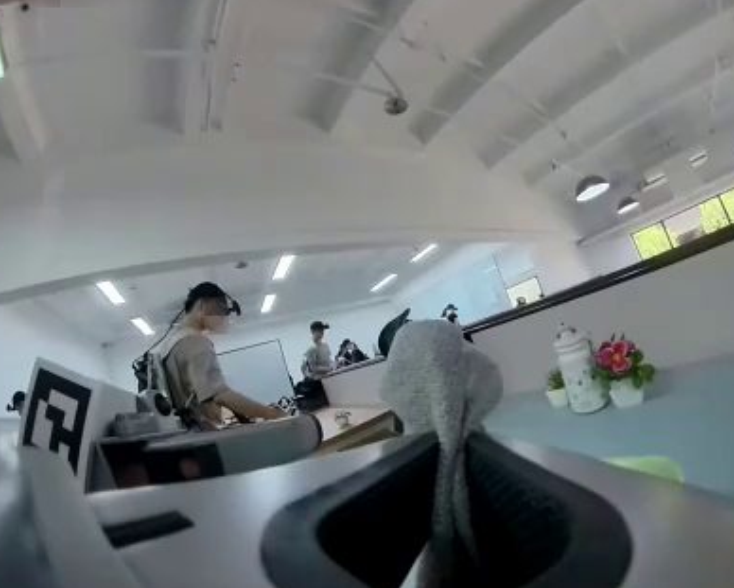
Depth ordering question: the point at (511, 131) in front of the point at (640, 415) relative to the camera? no
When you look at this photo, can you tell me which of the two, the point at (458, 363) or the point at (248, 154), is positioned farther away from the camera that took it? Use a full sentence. Comparing the point at (248, 154) and the point at (458, 363), the more distant object is the point at (248, 154).
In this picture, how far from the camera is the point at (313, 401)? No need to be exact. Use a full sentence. In this image, the depth of the point at (313, 401) is roughly 2.4 m.
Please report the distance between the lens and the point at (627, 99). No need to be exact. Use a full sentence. The range from the camera to the point at (627, 99) is 2.6 m.
